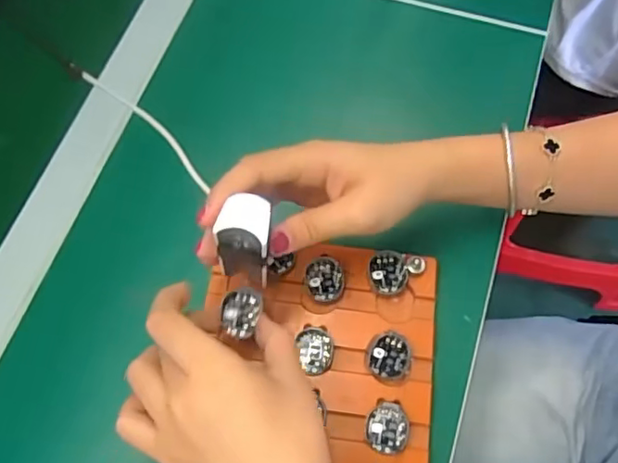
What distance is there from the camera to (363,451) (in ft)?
1.149

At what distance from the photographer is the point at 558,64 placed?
65.5cm

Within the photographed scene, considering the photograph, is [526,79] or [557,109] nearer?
[526,79]

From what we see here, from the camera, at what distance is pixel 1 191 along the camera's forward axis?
48.4 cm

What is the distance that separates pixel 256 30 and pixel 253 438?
1.248 feet

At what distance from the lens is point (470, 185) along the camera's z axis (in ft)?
1.142

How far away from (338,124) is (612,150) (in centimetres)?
27.3

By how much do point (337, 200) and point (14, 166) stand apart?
1.029ft

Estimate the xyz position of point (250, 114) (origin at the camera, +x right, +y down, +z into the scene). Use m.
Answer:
(-0.057, -0.114, 0.572)

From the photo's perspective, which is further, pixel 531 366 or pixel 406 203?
pixel 531 366

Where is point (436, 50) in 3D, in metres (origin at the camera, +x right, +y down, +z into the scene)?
(0.113, -0.160, 0.522)

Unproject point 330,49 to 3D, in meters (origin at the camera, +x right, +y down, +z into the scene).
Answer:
(0.019, -0.164, 0.531)

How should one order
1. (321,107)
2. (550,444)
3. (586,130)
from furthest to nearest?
1. (321,107)
2. (550,444)
3. (586,130)

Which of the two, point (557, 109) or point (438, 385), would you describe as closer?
point (438, 385)

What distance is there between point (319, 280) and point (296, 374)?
9.4 cm

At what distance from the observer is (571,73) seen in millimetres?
656

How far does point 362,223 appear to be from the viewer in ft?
1.061

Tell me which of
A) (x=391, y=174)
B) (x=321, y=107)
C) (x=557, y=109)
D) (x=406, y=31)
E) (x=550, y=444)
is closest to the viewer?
(x=391, y=174)

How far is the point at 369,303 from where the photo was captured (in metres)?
0.388

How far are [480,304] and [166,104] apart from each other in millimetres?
348

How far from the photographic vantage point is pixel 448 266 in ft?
1.319

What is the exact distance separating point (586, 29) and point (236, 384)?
54.0cm

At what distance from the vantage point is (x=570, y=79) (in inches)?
26.11
